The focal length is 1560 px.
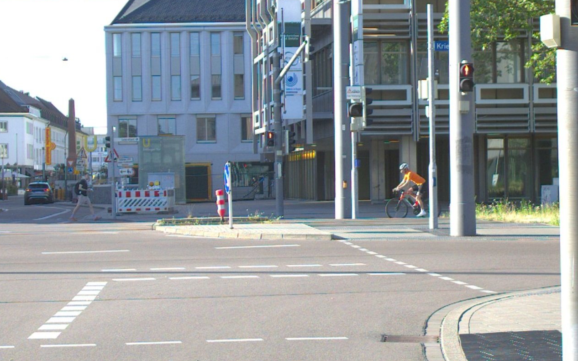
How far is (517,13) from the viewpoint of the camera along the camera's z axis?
58.5m

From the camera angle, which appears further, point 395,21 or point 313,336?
point 395,21

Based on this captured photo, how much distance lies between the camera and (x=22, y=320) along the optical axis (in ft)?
50.4

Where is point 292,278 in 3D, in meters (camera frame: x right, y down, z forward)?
(0.04, 1.29, 20.81)

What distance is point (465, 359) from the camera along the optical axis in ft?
40.4

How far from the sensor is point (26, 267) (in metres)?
23.0

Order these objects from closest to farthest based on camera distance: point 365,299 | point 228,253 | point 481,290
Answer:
point 365,299, point 481,290, point 228,253

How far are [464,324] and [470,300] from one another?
2849 mm

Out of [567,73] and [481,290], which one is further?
[567,73]

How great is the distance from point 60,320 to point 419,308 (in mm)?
3754

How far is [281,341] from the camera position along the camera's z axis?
13436 millimetres

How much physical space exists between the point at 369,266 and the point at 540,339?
9524mm

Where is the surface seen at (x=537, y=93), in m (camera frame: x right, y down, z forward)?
(10.54, -3.66, 66.50)

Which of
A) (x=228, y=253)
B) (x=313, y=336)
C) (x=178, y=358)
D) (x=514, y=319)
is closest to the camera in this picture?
(x=178, y=358)

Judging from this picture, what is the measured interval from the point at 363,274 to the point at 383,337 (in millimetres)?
7648

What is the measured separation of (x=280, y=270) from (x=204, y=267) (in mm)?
1308

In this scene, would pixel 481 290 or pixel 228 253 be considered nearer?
pixel 481 290

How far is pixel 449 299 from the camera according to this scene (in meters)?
17.6

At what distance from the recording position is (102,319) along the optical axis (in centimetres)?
1531

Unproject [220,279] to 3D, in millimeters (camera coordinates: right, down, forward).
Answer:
(-895, 1277, 20409)

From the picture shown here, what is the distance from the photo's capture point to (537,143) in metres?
75.7

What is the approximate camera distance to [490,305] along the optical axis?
1686 centimetres

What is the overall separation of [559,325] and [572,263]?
9.31 meters
